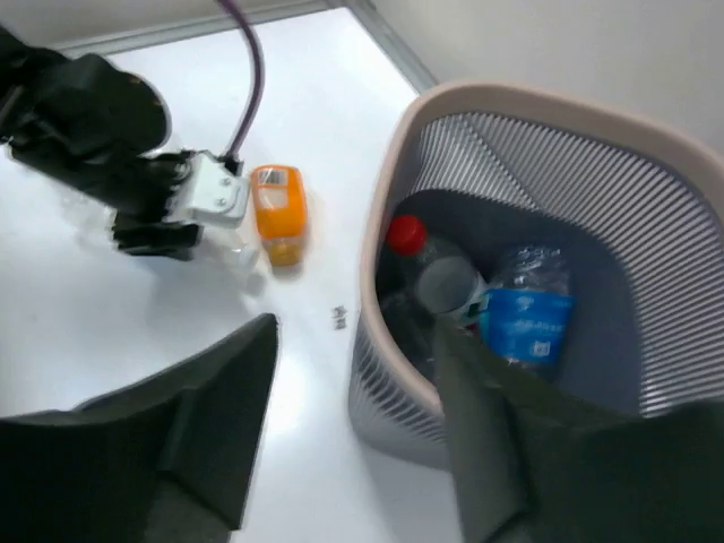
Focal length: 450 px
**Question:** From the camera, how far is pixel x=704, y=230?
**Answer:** about 311 millimeters

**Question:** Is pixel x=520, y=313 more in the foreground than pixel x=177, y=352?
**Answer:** yes

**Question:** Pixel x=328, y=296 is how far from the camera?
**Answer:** about 547 millimeters

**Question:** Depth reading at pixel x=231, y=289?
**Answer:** about 532 millimeters

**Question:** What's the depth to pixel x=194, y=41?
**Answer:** about 720 millimeters

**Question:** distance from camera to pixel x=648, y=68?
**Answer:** about 460 millimeters

